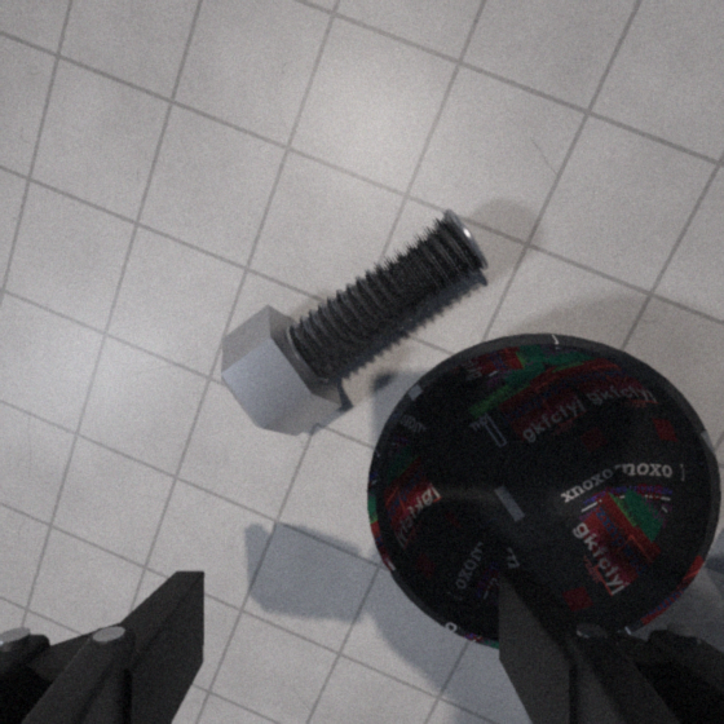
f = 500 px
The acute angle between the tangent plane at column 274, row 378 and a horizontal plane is 0°.
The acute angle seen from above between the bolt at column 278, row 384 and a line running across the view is 36°.
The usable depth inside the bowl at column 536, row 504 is 1.1 inches.
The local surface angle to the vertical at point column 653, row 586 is 7°.
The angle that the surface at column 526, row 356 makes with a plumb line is 33°.
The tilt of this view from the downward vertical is 12°.
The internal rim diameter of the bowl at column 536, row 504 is 3.1 inches.
